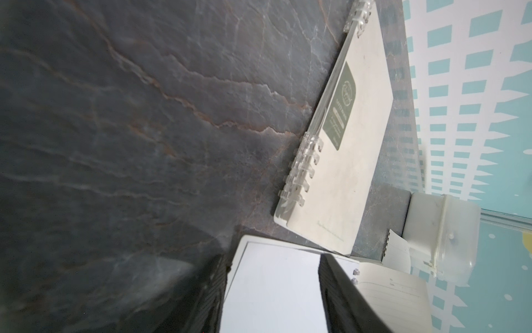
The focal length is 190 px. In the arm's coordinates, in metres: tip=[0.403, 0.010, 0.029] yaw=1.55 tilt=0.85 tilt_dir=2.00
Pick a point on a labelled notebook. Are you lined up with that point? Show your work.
Labelled notebook: pixel (325, 190)
Where the gripper would land if lowered vertically: (246, 251)
Error right in the picture ≈ 0.074 m
Error up in the picture ≈ 0.022 m
Picture right, in the arm's axes = (cos(yaw), sin(yaw)) = (cos(1.55), sin(1.55)) = (0.021, 1.000)
Picture up, in the arm's axes = (-sin(yaw), cos(yaw)) = (-1.000, 0.021)
Move = error right · picture right + error up · picture up = 0.074 · (0.021, 1.000) + 0.022 · (-1.000, 0.021) = (-0.020, 0.074) m
Target = tip + move = (0.403, 0.010) + (-0.020, 0.074) = (0.383, 0.084) m
Length of the move = √((-0.020)² + 0.074²) = 0.077 m
Lined up (within 0.02 m)? 0.077 ≥ 0.02, so no
